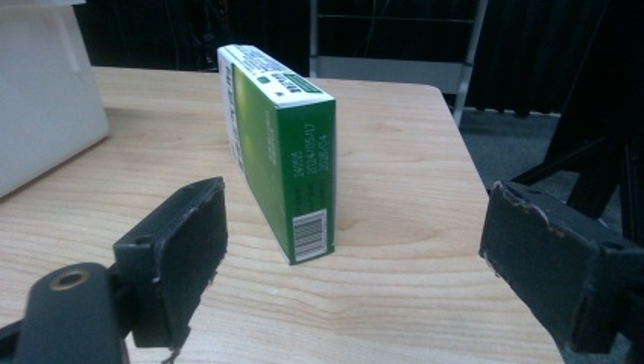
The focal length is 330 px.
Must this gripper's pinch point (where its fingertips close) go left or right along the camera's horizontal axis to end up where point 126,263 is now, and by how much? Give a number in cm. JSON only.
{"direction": "left", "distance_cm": 4.6}

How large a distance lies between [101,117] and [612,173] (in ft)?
3.629

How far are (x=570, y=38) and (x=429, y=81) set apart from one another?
2.411 ft

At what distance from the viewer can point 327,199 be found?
6.72 inches

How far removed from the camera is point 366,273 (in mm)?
181

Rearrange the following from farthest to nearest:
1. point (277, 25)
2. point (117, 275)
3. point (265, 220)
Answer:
point (277, 25)
point (265, 220)
point (117, 275)

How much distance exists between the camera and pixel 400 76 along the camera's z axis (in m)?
1.631

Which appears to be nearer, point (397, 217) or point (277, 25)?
point (397, 217)

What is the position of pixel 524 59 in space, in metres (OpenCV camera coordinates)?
(1.048, -0.629, 1.690)

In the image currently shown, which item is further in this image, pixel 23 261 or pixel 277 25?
pixel 277 25

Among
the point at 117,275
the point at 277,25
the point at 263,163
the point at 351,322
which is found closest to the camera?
the point at 117,275

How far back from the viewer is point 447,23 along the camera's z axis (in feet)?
5.121

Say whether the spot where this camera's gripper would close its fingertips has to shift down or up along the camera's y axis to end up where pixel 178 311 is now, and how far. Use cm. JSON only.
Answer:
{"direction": "down", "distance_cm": 2.1}

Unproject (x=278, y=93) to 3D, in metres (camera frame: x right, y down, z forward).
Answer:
(-0.019, -0.039, 0.147)

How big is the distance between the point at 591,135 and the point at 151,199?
4.213 ft

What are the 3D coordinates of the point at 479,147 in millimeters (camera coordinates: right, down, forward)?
(725, -155, 1512)

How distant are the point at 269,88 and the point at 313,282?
0.332 feet

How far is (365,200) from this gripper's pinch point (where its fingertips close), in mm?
129

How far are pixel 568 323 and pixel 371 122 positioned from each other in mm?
315

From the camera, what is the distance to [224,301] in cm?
16.4

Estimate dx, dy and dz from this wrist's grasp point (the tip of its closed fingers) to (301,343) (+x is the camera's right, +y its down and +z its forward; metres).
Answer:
(-0.018, 0.065, 0.033)

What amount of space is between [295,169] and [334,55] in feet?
5.555

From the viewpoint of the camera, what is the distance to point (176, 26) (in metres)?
1.590

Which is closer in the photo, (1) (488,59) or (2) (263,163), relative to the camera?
(2) (263,163)

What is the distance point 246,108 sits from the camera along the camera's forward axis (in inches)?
7.32

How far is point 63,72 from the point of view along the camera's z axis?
0.259m

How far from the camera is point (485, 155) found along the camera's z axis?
4.740 ft
